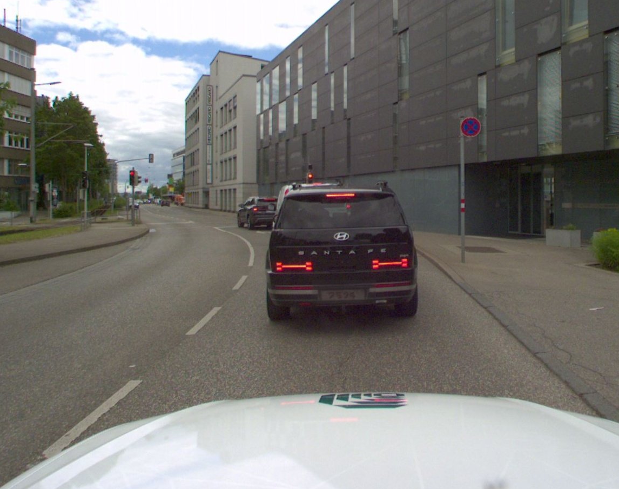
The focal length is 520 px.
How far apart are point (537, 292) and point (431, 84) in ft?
50.8

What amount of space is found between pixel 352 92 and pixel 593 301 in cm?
2380

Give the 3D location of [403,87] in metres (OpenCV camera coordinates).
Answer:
(4.55, -7.29, 23.82)

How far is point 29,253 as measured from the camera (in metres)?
15.8

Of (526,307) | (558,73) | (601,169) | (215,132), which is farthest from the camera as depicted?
(215,132)

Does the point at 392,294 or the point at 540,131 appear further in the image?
the point at 540,131

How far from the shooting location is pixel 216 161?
71.1 meters

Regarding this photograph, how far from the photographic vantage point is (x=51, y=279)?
38.6ft

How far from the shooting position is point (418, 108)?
2232 cm

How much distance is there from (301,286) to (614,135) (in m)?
11.6

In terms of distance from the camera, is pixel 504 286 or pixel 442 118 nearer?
pixel 504 286

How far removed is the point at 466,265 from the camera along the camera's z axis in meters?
10.6

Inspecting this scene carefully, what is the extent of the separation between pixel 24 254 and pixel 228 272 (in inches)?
279

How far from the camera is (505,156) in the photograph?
1714 centimetres

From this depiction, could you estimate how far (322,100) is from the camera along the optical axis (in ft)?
110

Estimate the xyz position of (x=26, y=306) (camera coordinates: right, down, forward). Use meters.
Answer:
(-4.33, 0.91, 8.71)

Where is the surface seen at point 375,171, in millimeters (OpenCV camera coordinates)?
(3500, -3732, 26549)

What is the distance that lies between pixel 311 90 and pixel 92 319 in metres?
30.0

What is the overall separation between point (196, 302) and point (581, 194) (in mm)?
15247

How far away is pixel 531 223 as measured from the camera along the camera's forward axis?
19.9 meters

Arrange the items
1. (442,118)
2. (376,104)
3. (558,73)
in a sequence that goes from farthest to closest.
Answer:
(376,104)
(442,118)
(558,73)

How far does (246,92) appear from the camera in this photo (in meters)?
55.2

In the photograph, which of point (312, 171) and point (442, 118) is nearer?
point (442, 118)
